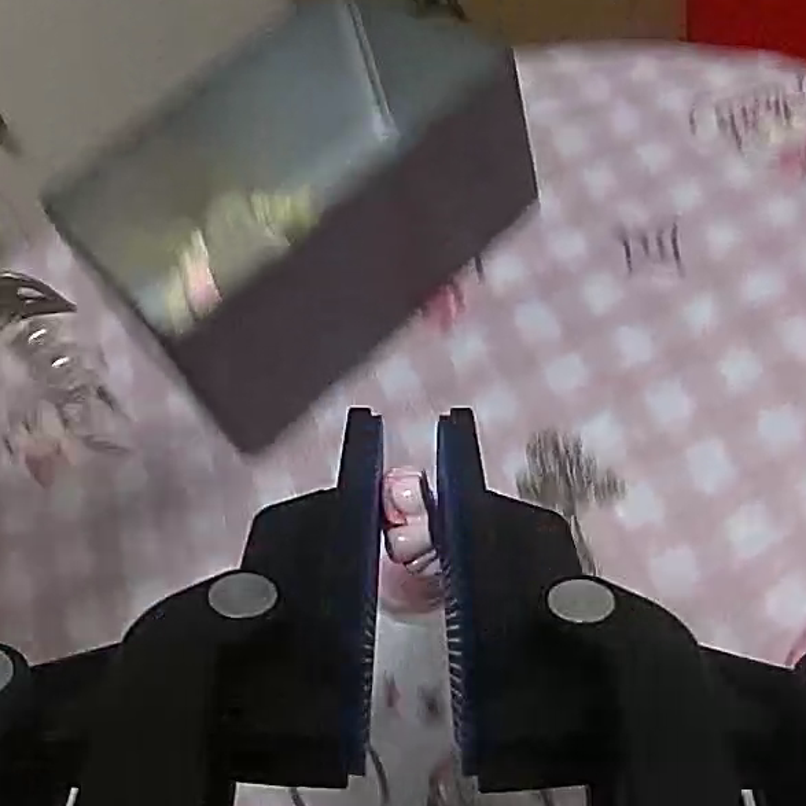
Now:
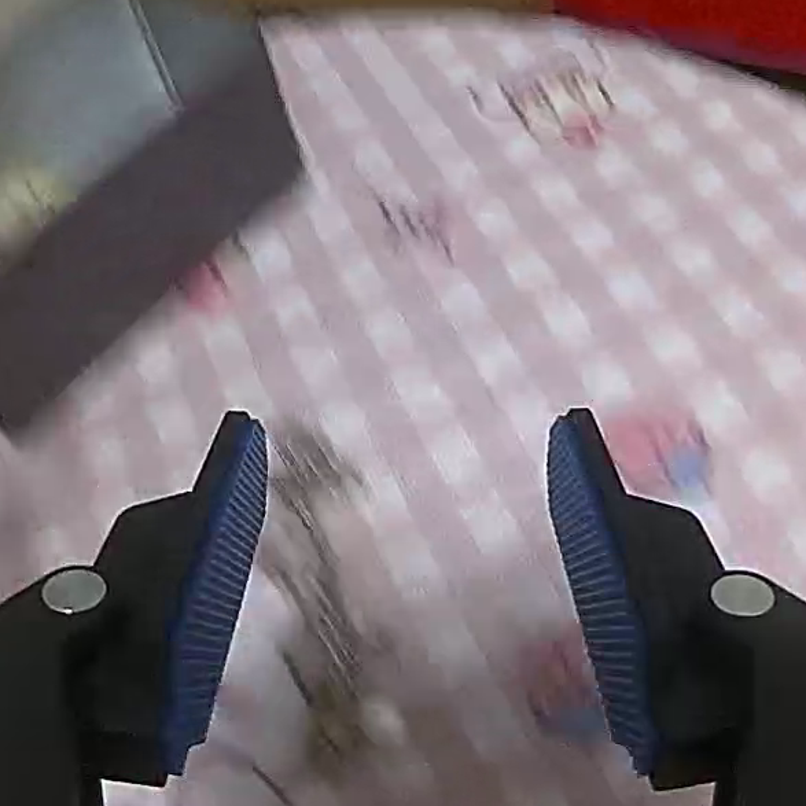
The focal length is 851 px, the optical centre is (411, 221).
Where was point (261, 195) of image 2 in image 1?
[503, 214]
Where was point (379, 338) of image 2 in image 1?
[625, 352]
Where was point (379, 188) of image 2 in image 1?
[610, 209]
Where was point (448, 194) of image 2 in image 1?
[677, 214]
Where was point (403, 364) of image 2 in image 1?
[650, 376]
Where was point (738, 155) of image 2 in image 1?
out of view
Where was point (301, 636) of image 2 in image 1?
hidden
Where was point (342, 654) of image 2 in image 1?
hidden
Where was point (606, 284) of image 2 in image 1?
out of view
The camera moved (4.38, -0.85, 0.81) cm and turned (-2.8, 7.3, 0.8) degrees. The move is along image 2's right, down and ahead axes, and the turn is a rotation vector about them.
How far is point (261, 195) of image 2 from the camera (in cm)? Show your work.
Same point in image 1: (503, 214)
Lens distortion: small
Corrected for the turn = (503, 214) rotated by (2.8, -7.3, -0.8) degrees = (394, 172)
Shift in x = 394 - 261 = 133 px
Pixels from centre = 394 - 411 = -17 px
Depth = (focal length · move right - pixels from centre · move ahead) / shift = (851 · 4.38 - (-17) · 0.81) / 133 = (3727.38 - (-13.77)) / 133 = 3741.15 / 133 = 28.1 cm
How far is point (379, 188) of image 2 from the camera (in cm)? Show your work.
Same point in image 1: (610, 209)
Lens distortion: small
Corrected for the turn = (610, 209) rotated by (2.8, -7.3, -0.8) degrees = (498, 166)
Shift in x = 498 - 379 = 119 px
Pixels from centre = 498 - 411 = 87 px
Depth = (focal length · move right - pixels from centre · move ahead) / shift = (851 · 4.38 - 87 · 0.81) / 119 = (3727.38 - 70.47) / 119 = 3656.91 / 119 = 30.7 cm
